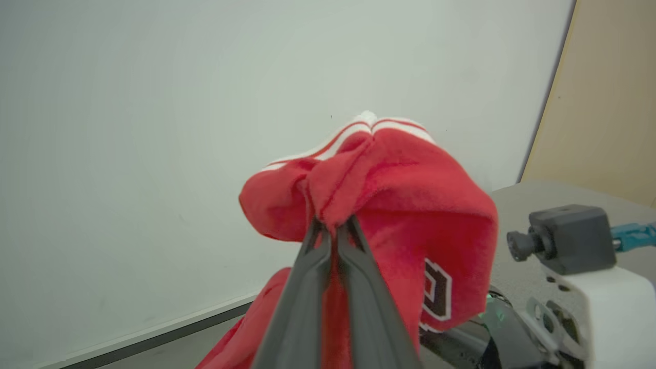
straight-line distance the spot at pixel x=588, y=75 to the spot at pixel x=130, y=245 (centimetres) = 170.6
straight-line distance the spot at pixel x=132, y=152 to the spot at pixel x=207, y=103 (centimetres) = 18.5
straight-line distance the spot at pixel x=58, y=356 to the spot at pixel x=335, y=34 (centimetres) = 104.0
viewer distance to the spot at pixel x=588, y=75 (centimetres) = 97.9
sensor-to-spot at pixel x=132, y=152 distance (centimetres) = 50.2
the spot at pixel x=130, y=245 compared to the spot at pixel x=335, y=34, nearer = spot at pixel x=130, y=245
